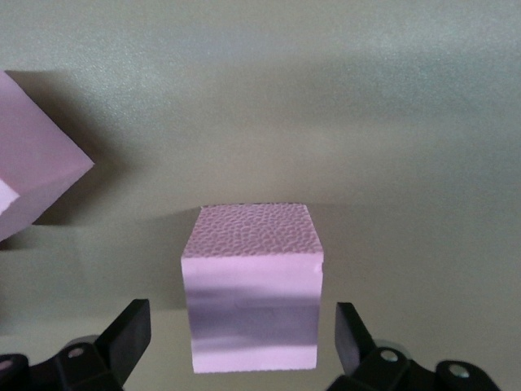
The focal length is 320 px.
the pink block width, estimated (m): 0.059
the pink block distance to camera (m): 0.135
the pink block actual length (m): 0.085
